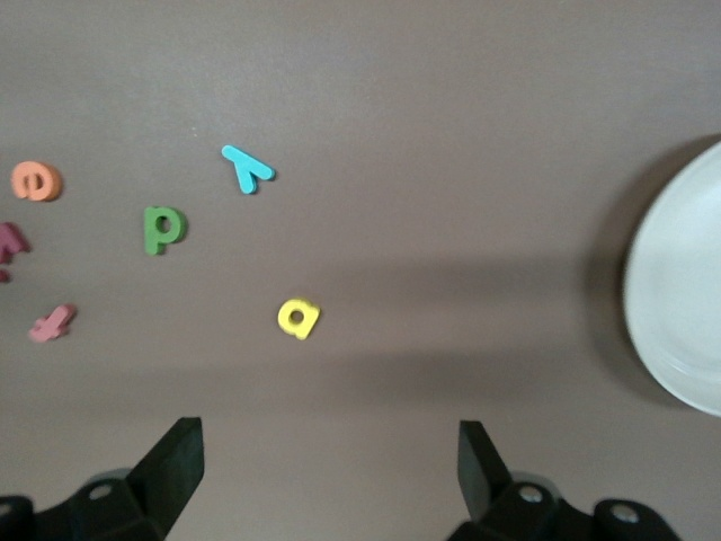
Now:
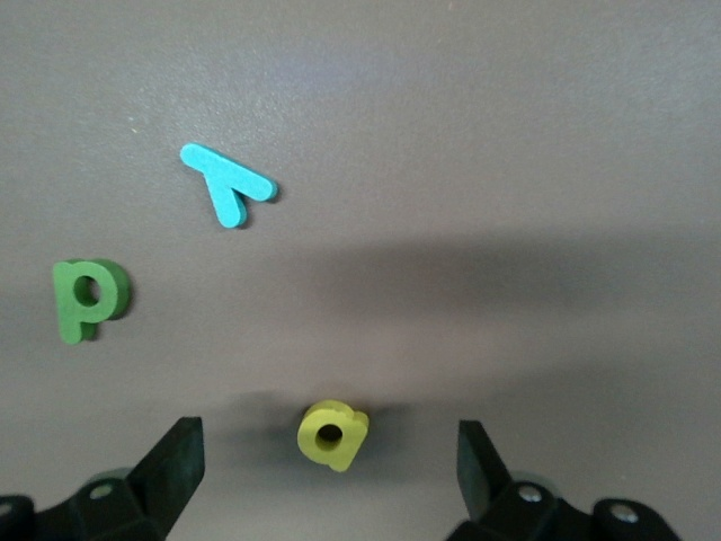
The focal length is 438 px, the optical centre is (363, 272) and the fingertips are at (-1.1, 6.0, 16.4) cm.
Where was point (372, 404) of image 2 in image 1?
[322, 301]
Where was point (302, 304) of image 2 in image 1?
[285, 240]
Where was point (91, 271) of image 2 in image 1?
[166, 213]
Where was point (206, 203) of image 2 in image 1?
[234, 179]
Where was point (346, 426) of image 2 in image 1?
[306, 312]
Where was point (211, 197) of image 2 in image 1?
[237, 176]
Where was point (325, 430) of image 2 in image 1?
[294, 313]
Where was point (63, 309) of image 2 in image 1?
[148, 234]
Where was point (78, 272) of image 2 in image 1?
[158, 213]
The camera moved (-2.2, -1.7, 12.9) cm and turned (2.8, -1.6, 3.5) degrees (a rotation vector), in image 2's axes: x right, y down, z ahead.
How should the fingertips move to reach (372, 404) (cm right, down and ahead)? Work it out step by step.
Match in image 1: (322, 301)
Lens distortion: small
Corrected for the turn = (322, 301) rotated by (-2.8, 1.6, -3.5) degrees = (337, 325)
Disparity in y = 325 - 404 = -79 px
Pixels from centre = 325 - 272 = 53 px
Depth = (focal length × move down - pixels from centre × move ahead) / disparity = (438 × (-1.7) - 53 × 12.9) / (-79) = (-744.6 - 683.7) / (-79) = -1428.3 / (-79) = 18.1 cm
Right of the camera = (x - centre x) × depth / focal length = (372 - 363) × 18.1 / 438 = 0.4 cm
Down from the camera = (y - centre y) × depth / focal length = (404 - 272) × 18.1 / 438 = 5.5 cm
From the fingertips = (right, down, depth) - fingertips = (0.4, 5.5, 18.1) - (-1.1, 6.0, 16.4) = (1.5, -0.5, 1.7) cm
Between the fingers? no
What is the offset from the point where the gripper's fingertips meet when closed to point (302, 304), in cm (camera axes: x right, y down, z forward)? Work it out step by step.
Match in image 1: (285, 240)
Lens distortion: small
Corrected for the turn = (285, 240) rotated by (-2.8, 1.6, -3.5) degrees = (297, 266)
Disparity in y = 266 - 304 = -38 px
Pixels from centre = 266 - 272 = -6 px
Depth = (focal length × move down - pixels from centre × move ahead) / disparity = (438 × (-1.7) - (-6) × 12.9) / (-38) = (-744.6 - (-77.4)) / (-38) = -667.2 / (-38) = 17.6 cm
Right of the camera = (x - centre x) × depth / focal length = (302 - 363) × 17.6 / 438 = -2.5 cm
Down from the camera = (y - centre y) × depth / focal length = (304 - 272) × 17.6 / 438 = 1.3 cm
From the fingertips = (right, down, depth) - fingertips = (-2.5, 1.3, 17.6) - (-1.1, 6.0, 16.4) = (-1.4, -4.7, 1.2) cm
Between the fingers? no
